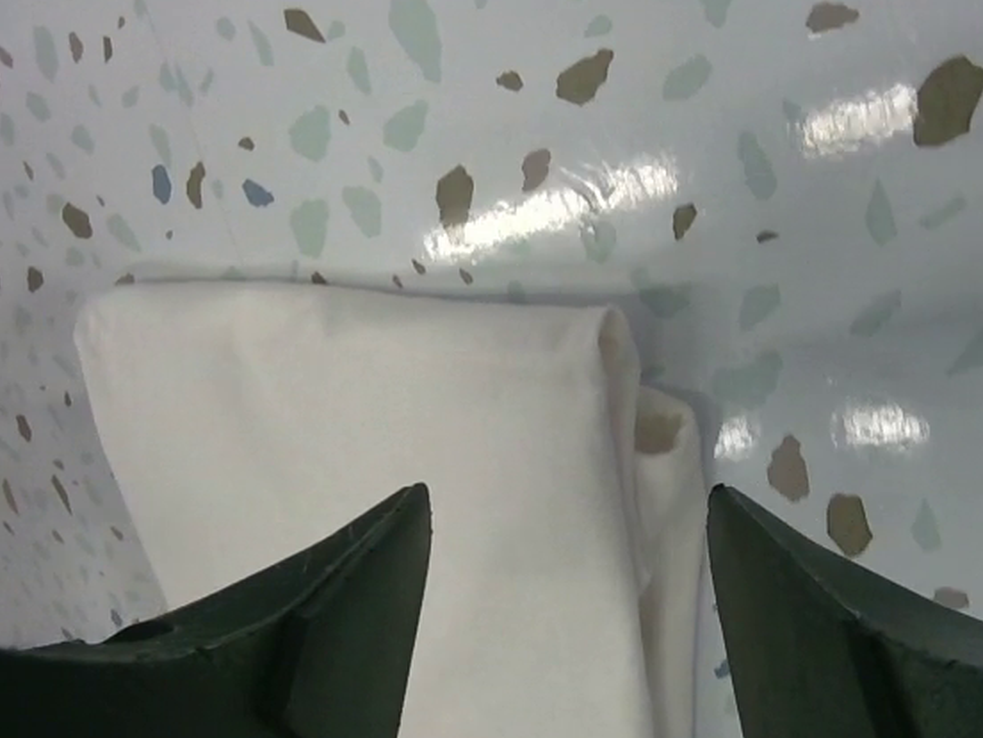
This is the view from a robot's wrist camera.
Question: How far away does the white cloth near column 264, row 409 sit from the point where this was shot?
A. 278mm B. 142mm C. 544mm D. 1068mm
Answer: A

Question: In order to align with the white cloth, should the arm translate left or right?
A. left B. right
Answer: A

